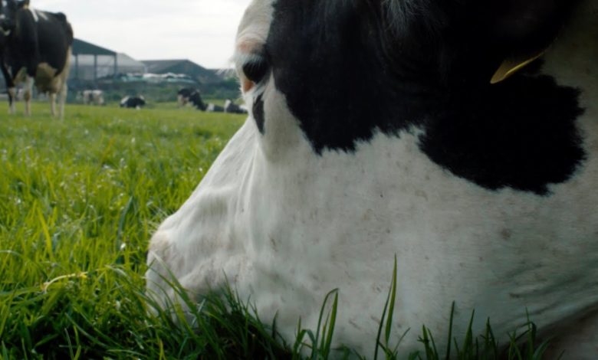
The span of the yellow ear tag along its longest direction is 0.07 m.
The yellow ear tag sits 1.33 m from the camera.
